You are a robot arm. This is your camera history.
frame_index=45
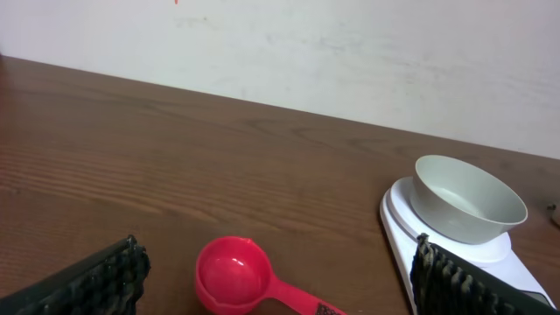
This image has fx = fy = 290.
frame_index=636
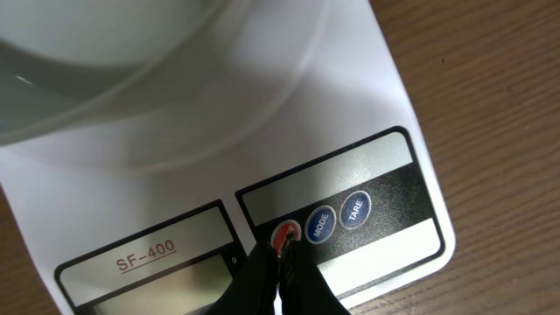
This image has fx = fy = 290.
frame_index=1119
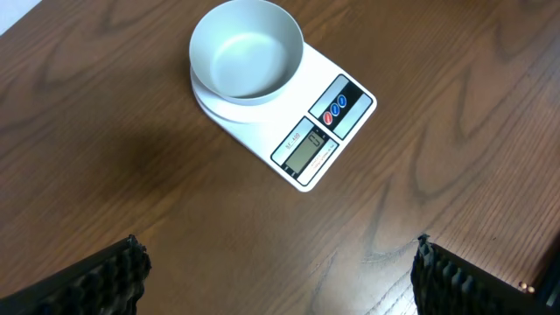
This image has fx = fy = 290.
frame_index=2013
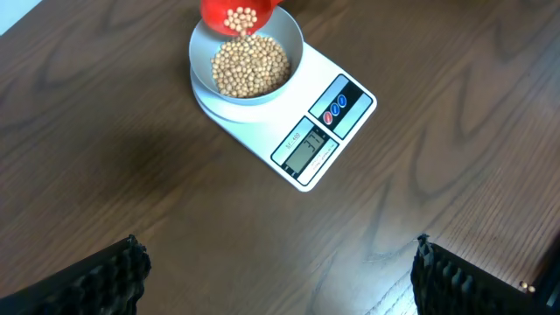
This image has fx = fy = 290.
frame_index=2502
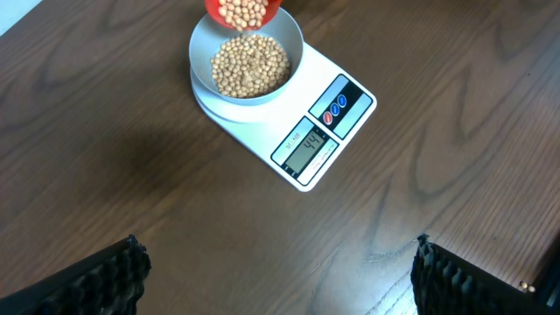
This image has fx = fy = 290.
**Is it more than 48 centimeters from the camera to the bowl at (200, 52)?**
no

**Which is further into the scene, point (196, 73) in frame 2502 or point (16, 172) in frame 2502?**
point (16, 172) in frame 2502

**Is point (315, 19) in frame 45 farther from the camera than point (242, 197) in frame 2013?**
yes

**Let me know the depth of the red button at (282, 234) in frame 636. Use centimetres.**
10.8 centimeters

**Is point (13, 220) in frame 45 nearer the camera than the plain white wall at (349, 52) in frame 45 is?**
yes

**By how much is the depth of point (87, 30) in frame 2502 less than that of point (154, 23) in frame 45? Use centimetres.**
14.3 centimeters

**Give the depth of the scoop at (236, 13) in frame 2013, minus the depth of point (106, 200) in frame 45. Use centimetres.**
-4.1 centimeters

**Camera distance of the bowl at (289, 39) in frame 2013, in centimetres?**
32.3 centimeters

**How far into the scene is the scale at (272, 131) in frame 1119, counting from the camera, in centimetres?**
34.0 centimeters

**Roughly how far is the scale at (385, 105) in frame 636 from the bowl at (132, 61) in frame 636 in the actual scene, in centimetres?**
9.2 centimeters

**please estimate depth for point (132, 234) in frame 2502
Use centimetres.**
33.5 centimeters

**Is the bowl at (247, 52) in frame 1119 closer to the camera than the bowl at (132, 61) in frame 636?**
no

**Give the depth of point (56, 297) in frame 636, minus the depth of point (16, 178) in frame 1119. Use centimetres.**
-24.4 centimeters

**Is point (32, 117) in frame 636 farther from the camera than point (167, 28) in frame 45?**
no

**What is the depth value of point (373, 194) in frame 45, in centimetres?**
40.5 centimeters

